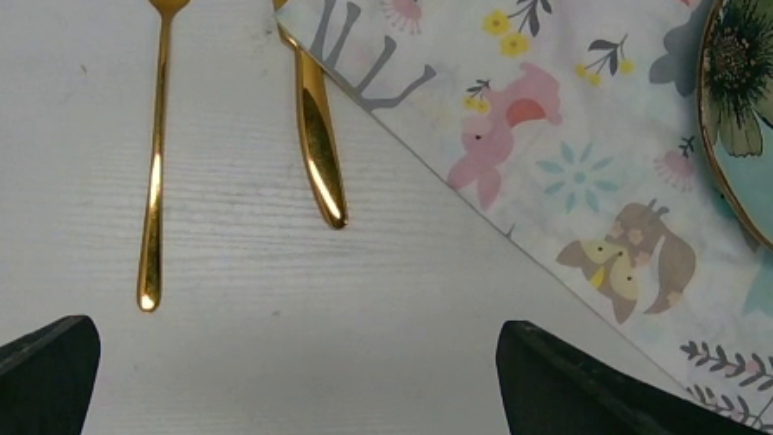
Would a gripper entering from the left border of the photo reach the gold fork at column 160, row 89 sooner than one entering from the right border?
yes
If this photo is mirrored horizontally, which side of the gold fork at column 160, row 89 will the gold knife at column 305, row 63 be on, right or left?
left
